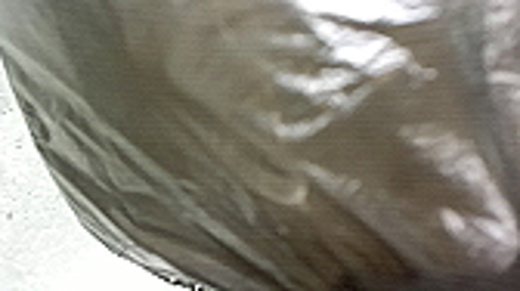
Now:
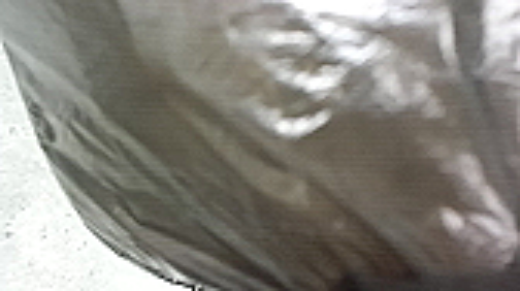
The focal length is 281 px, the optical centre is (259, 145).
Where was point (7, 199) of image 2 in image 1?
out of view
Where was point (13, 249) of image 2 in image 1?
out of view
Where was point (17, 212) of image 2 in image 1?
out of view
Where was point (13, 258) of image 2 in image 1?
out of view
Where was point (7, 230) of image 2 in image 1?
out of view
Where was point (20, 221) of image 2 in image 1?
out of view
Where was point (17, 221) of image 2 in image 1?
out of view
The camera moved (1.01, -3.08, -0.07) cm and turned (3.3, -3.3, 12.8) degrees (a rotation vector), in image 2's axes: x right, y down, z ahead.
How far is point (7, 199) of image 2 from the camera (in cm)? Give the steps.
Same point in image 1: out of view, so can't triangulate
Depth by eye ≈ 52.4 cm
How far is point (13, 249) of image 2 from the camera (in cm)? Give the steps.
Same point in image 1: out of view, so can't triangulate
Depth by eye ≈ 52.7 cm
